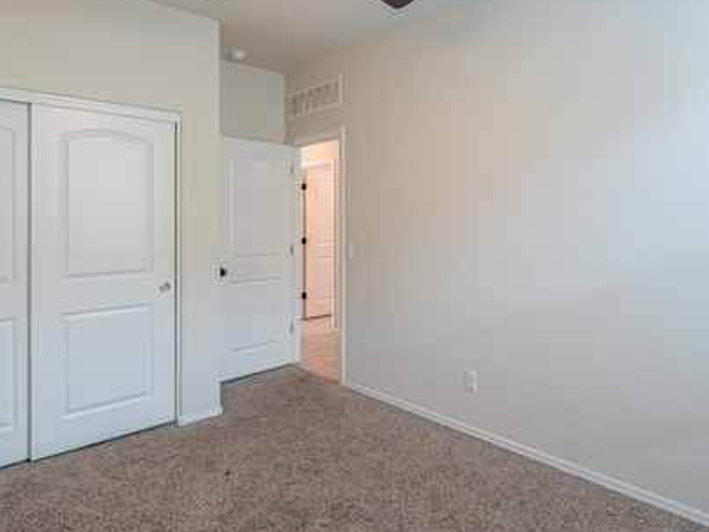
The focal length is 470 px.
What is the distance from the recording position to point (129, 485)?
2.66 m

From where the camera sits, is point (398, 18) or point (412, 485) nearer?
point (412, 485)

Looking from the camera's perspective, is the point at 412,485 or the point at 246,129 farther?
the point at 246,129

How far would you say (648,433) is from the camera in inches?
87.0

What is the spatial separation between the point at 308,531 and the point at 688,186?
2293 millimetres

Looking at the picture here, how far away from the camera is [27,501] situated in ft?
8.42

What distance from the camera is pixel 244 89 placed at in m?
4.18

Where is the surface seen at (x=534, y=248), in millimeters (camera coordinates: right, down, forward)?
(1033, -106, 2572)

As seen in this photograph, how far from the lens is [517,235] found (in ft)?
8.68

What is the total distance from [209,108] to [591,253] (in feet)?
8.69

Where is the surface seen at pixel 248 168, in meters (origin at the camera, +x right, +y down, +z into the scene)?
(-0.89, -0.86, 4.13)

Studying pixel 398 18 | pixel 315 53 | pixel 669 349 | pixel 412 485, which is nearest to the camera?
pixel 669 349

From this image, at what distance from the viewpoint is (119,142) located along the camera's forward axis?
306 cm

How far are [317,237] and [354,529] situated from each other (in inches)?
178

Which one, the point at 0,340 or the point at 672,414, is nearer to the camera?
the point at 672,414

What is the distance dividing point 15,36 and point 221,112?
1562mm

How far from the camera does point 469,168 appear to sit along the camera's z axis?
9.40 feet

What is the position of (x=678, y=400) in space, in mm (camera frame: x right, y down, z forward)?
(1515, 623, 2095)

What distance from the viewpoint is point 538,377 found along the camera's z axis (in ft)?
8.62

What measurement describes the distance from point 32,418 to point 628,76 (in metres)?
3.67

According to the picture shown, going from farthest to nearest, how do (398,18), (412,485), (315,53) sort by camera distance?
(315,53), (398,18), (412,485)

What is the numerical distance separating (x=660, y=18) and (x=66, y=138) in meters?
3.25

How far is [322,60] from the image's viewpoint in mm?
3878
